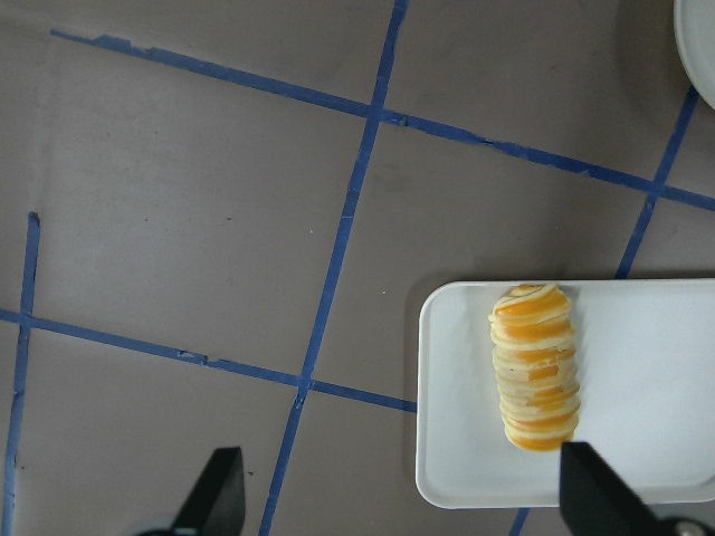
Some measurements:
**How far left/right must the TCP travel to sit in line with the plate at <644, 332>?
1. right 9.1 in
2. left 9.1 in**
1.

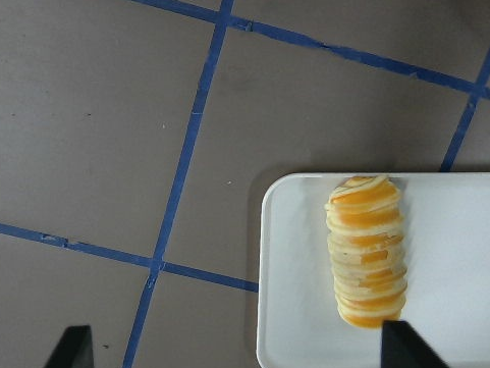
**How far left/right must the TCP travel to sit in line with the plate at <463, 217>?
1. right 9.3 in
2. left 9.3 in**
1.

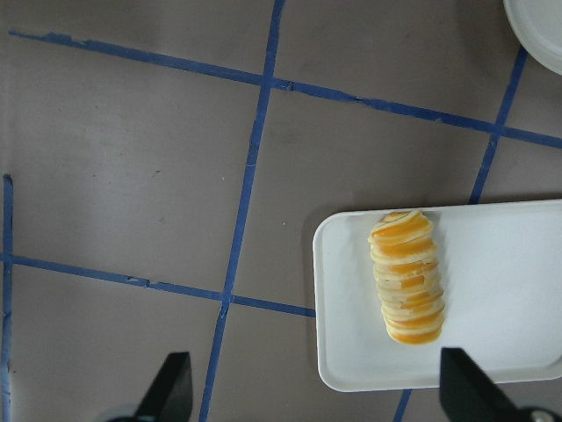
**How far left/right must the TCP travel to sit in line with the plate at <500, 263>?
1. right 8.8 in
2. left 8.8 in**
1.

